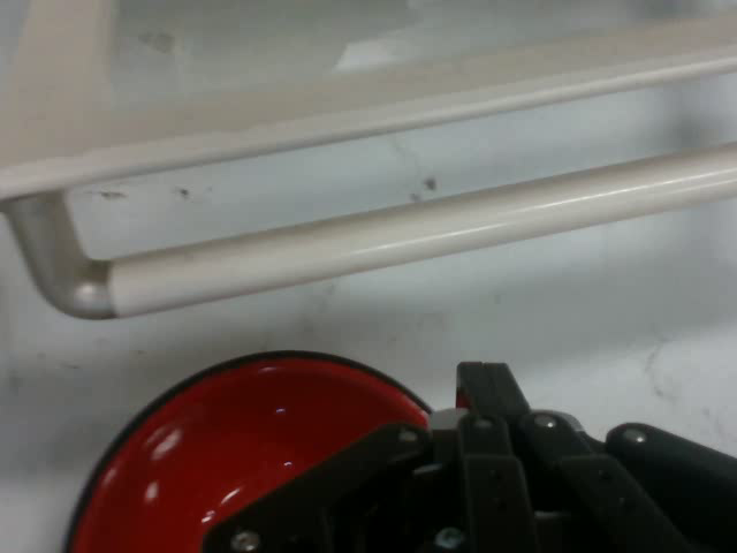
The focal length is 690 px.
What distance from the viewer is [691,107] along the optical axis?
1.300 ft

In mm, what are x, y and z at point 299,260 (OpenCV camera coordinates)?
(-23, -5, 232)

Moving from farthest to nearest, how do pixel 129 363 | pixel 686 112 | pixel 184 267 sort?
pixel 686 112
pixel 129 363
pixel 184 267

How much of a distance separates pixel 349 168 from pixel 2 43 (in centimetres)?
20.5

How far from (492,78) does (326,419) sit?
15.7cm

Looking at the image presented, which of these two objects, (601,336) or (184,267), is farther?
(601,336)

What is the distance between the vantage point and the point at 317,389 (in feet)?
0.945

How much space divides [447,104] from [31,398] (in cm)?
23.8

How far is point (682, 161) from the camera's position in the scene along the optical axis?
246 mm

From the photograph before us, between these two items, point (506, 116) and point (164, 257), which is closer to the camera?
point (164, 257)

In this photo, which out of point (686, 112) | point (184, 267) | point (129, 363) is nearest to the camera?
point (184, 267)

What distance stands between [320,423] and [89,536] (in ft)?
0.317

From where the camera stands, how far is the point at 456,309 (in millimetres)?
350

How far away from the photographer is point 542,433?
0.133 metres

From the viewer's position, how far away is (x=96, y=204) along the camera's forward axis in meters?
0.359

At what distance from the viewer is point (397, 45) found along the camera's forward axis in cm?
40.2

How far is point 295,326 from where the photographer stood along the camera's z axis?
34.2 cm

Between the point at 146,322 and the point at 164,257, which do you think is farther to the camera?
the point at 146,322

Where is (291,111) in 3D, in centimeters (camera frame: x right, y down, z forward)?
(-2.3, -4.9, 20.9)

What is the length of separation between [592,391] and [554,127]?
147mm

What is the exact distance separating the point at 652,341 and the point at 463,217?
6.47 inches

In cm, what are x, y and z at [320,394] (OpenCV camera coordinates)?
(-2.0, 5.0, 29.0)

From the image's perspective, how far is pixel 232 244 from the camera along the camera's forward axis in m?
0.232
